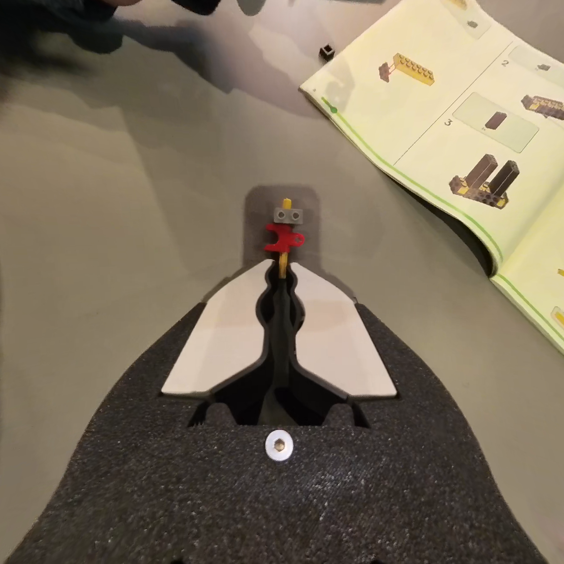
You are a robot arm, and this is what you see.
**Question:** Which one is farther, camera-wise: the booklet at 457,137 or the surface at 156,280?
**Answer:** booklet at 457,137

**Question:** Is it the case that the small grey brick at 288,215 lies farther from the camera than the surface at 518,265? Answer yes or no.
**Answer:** No.

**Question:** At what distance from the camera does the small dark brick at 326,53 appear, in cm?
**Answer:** 16.7

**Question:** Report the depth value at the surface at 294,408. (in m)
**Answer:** 0.140

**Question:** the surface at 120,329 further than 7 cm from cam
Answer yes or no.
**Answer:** Yes.

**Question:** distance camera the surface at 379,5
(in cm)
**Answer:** 18.3

